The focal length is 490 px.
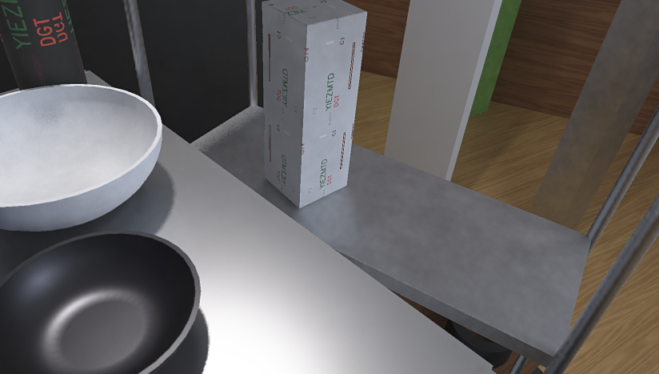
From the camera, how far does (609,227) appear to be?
7.180 ft

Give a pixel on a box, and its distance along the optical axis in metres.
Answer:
(309,92), 0.461 metres

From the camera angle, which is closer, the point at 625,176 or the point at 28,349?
the point at 28,349

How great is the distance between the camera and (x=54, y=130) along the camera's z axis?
403 mm

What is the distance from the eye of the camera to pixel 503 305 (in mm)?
462

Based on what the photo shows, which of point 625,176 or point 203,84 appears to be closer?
point 625,176

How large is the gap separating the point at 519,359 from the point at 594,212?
6.052 feet

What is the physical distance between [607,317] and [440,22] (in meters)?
1.239

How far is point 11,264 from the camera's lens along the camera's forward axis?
1.044 feet

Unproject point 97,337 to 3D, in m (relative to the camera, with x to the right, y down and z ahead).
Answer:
(-0.132, 0.085, 0.277)

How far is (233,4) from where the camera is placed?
0.904 metres

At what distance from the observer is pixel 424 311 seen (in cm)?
85.9

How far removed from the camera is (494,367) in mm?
779

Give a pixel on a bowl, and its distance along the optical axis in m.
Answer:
[68,154], 0.403 m

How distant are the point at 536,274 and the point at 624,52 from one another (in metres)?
1.396

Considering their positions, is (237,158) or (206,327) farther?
(237,158)

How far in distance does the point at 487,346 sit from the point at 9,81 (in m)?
0.868

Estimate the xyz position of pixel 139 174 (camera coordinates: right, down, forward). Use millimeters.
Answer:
(-129, -9, 330)

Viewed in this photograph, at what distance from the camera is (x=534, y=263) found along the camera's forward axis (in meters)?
0.509
